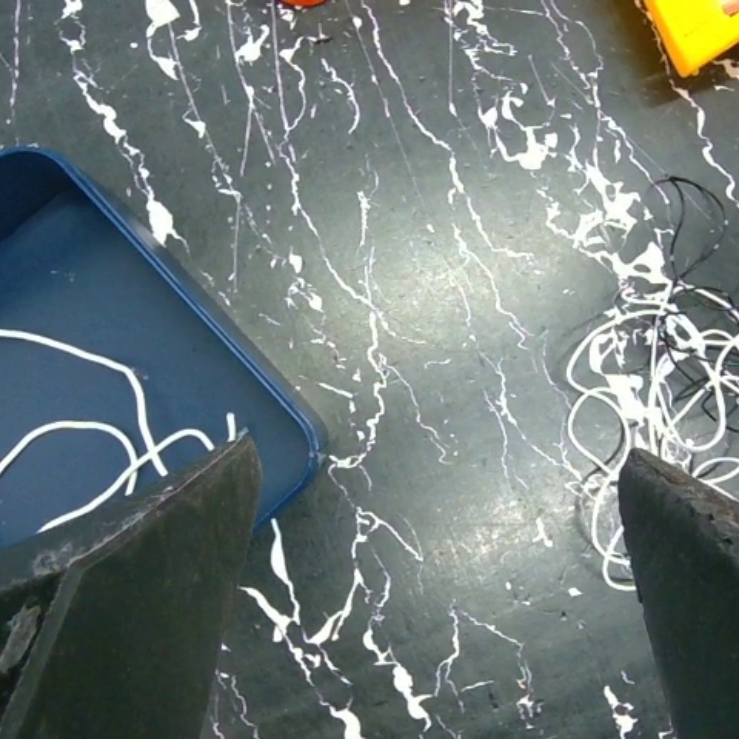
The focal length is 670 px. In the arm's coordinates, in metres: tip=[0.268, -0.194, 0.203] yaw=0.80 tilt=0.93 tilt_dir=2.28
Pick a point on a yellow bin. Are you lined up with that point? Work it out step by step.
Yellow bin: pixel (684, 31)
Where the gripper would land if lowered straight down: (395, 429)
Error right in the picture ≈ 0.136 m
Error up in the picture ≈ 0.192 m
Picture right, in the arm's axes = (cos(yaw), sin(yaw)) = (cos(0.80), sin(0.80)) = (0.697, 0.717)
Picture up, in the arm's axes = (-sin(yaw), cos(yaw)) = (-0.717, 0.697)
Move = error right × picture right + error up × picture up = 0.136 × (0.697, 0.717) + 0.192 × (-0.717, 0.697) = (-0.043, 0.231) m
Goal = tip + move = (0.268, -0.194) + (-0.043, 0.231) = (0.225, 0.037) m
Distance to move = √((-0.043)² + 0.231²) = 0.235 m
Lined up (within 0.02 m)? 0.235 ≥ 0.02, so no
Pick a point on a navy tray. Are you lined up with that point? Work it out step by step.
Navy tray: pixel (26, 257)
Where the gripper would land if lowered straight down: (395, 429)
Error right in the picture ≈ -0.177 m
Error up in the picture ≈ 0.082 m
Picture right, in the arm's axes = (cos(yaw), sin(yaw)) = (cos(0.80), sin(0.80)) = (0.697, 0.717)
Picture up, in the arm's axes = (-sin(yaw), cos(yaw)) = (-0.717, 0.697)
Move = error right × picture right + error up × picture up = -0.177 × (0.697, 0.717) + 0.082 × (-0.717, 0.697) = (-0.182, -0.070) m
Goal = tip + move = (0.268, -0.194) + (-0.182, -0.070) = (0.086, -0.264) m
Distance to move = √((-0.182)² + (-0.070)²) = 0.195 m
Lined up (within 0.02 m)? 0.195 ≥ 0.02, so no
